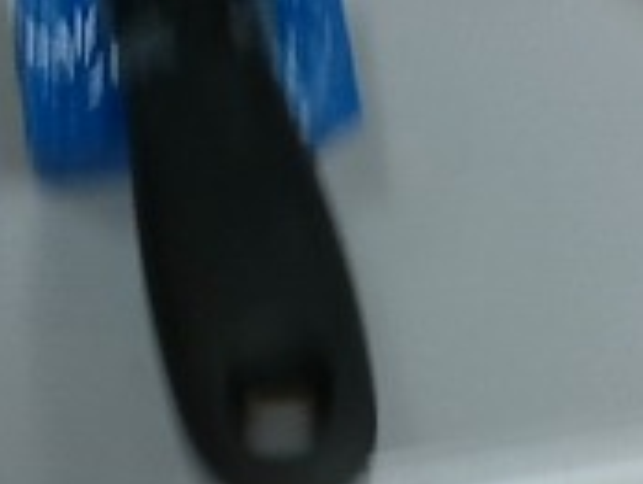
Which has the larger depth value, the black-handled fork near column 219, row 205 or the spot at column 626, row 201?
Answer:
the spot at column 626, row 201
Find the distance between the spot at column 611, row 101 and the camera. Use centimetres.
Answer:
22.6 centimetres
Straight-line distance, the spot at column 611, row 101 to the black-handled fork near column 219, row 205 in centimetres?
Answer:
11.4 centimetres
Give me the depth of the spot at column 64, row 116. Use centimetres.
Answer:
17.0 centimetres
